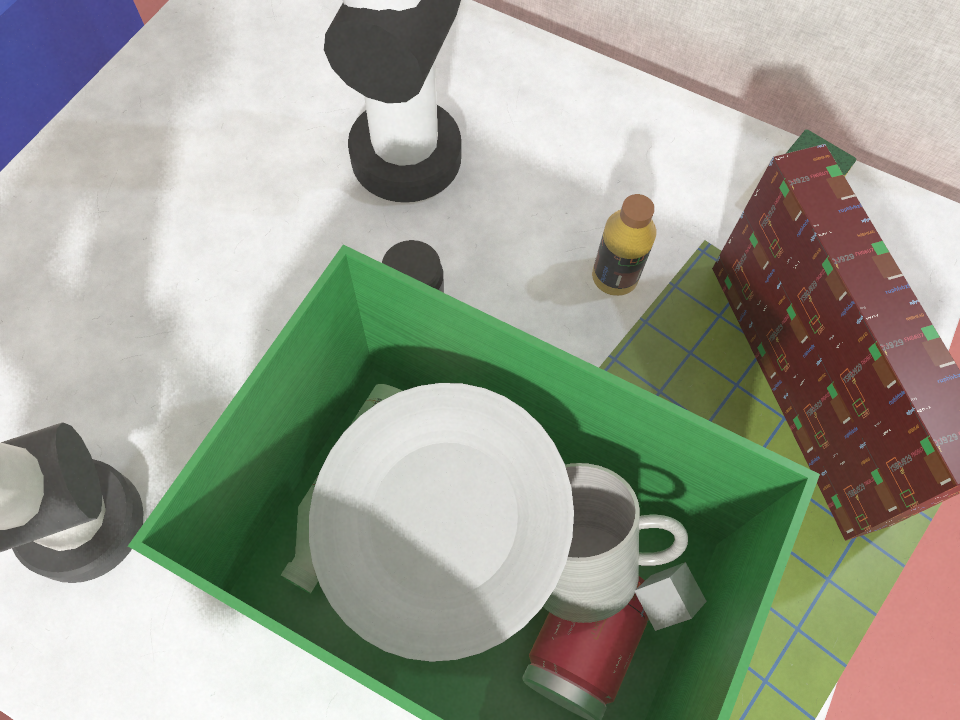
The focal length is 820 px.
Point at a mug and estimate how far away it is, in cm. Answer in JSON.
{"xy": [598, 533], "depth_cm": 68.8}
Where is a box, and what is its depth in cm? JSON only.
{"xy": [843, 345], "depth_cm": 67.9}
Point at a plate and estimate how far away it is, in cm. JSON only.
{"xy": [441, 522], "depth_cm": 61.6}
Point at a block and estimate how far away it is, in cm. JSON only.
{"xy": [670, 596], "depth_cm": 62.8}
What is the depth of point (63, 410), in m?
0.797
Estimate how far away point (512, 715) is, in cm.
68.9
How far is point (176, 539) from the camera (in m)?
0.574
